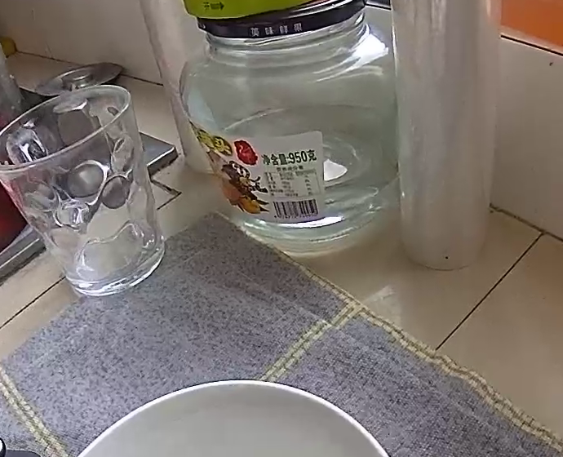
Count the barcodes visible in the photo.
There is one barcode.

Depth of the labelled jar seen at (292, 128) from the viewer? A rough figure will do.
28 cm

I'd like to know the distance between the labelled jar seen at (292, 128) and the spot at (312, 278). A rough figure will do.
8 cm

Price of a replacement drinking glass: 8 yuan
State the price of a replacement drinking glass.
8 yuan

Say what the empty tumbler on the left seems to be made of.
It seems to be made of clear glass.

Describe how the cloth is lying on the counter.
Spread out flat

